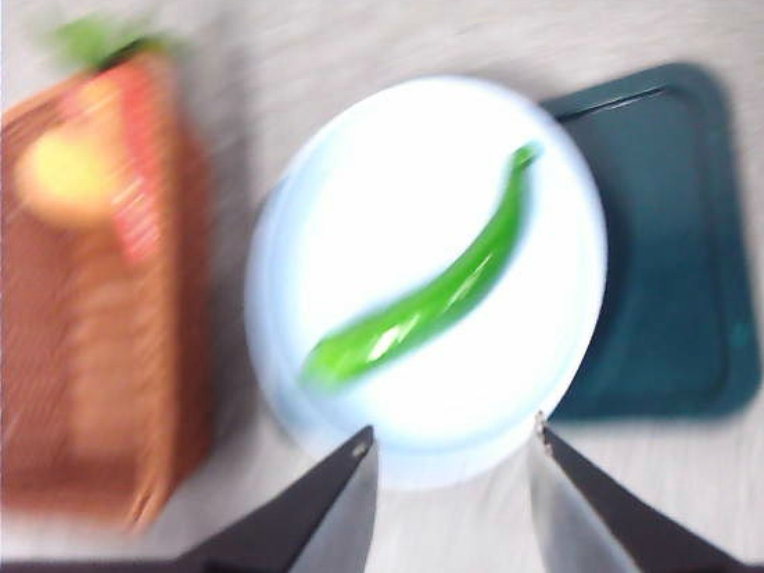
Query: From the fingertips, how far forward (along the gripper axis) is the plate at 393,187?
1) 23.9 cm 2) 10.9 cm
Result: 1)
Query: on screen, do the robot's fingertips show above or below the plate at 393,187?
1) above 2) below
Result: 2)
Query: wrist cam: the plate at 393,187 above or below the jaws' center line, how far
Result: Up: 1.7 cm
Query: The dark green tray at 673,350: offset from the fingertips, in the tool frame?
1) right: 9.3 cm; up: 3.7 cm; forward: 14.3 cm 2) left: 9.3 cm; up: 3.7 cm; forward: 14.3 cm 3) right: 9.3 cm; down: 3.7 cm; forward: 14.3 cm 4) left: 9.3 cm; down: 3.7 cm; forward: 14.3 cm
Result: 3)
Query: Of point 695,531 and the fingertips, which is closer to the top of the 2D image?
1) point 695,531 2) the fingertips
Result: 2)
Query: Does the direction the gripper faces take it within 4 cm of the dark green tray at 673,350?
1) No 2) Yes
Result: 1)
